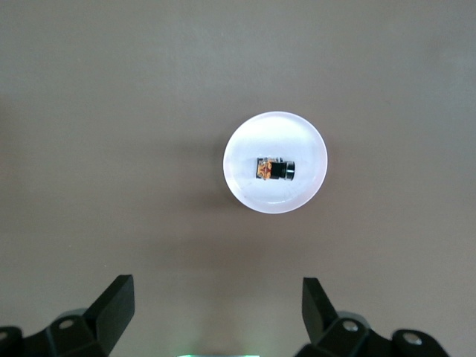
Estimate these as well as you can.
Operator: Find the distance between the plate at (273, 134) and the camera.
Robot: 510 mm
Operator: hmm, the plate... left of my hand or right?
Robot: right
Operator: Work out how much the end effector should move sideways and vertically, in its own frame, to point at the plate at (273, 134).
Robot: right by 73 mm, up by 99 mm
